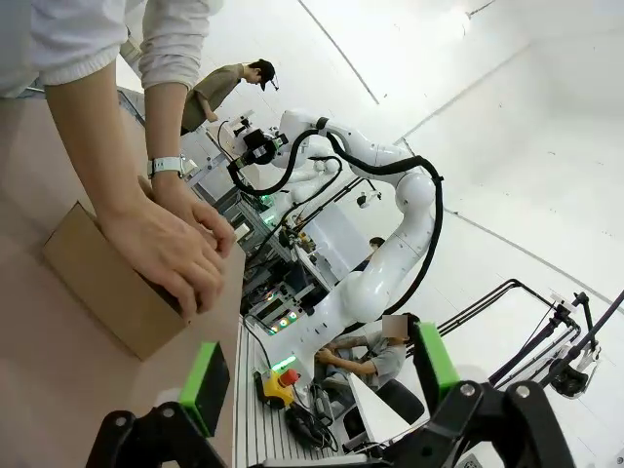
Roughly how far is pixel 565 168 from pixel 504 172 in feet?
2.94

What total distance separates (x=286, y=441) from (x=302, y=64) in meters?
3.79

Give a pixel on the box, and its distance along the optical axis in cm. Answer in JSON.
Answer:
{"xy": [98, 278], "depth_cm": 32.8}

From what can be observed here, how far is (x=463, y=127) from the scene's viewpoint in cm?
417.0

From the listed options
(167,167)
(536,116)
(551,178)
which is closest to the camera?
(167,167)

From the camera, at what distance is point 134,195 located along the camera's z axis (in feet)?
1.04

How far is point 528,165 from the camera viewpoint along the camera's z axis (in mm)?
3882

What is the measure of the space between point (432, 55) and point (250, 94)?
2.27 meters

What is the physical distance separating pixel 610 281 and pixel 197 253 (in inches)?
122.21

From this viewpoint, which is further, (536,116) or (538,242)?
(536,116)

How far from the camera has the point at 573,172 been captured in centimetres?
324.8

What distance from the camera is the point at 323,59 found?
3663 millimetres

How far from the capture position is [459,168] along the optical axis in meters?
4.36

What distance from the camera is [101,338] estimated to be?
1.081 feet

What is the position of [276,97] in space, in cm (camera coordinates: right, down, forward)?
(-39.9, -159.0, 375.6)

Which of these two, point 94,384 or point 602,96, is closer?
point 94,384

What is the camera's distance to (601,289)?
2.15 metres

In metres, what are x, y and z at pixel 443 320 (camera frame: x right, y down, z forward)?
(1.219, 0.750, 3.084)
